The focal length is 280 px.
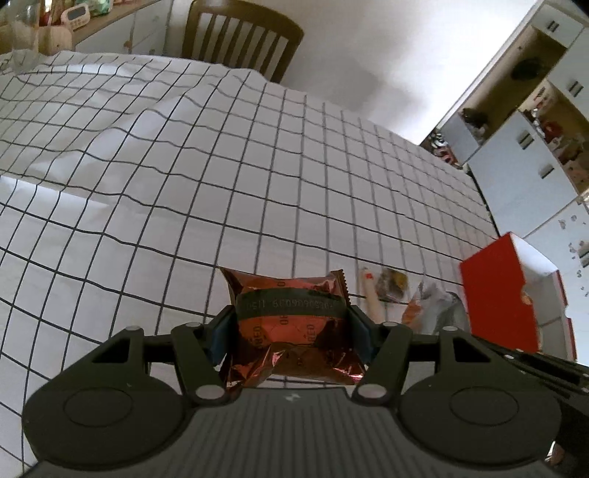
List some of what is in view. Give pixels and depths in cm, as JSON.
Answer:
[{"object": "copper foil snack packet", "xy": [295, 331], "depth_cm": 11.5}]

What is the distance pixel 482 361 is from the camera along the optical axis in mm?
65

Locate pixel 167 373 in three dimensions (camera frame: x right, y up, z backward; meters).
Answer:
(-0.096, -0.098, -0.181)

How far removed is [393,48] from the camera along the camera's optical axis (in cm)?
83.1

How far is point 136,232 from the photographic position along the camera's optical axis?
0.747 ft

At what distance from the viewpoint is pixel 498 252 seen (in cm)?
32.1

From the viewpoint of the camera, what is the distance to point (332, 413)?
0.173 ft

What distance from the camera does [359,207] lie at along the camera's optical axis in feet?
1.171

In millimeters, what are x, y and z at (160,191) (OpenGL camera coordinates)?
(-135, 56, -258)

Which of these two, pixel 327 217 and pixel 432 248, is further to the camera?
pixel 432 248

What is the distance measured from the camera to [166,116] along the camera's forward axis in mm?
307

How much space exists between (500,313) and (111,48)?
3.236ft

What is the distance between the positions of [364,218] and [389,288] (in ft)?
0.354

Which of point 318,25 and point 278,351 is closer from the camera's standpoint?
point 278,351

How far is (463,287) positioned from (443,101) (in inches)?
41.76

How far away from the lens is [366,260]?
316 millimetres

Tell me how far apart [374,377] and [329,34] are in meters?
1.129

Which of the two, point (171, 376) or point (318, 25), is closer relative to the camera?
point (171, 376)
